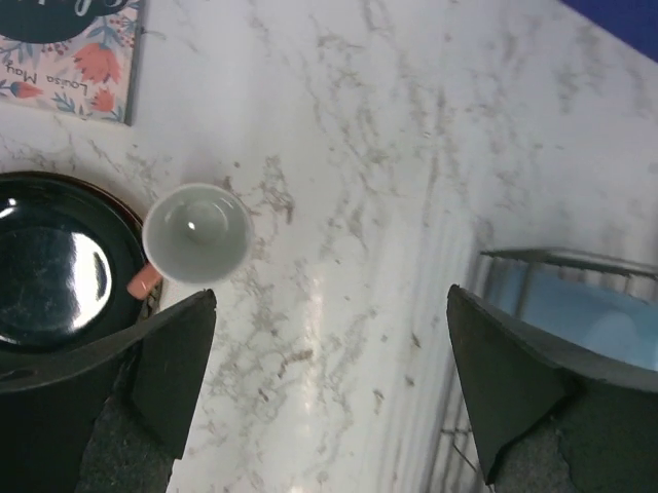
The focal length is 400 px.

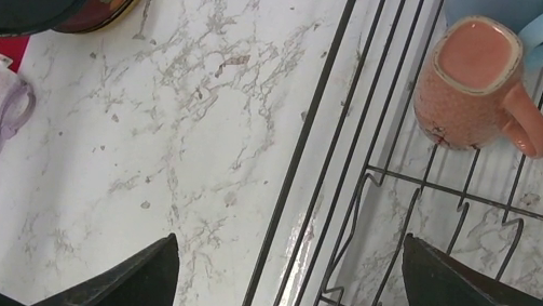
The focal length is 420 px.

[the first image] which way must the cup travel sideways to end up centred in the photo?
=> Right.
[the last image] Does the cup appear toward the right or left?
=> Right.
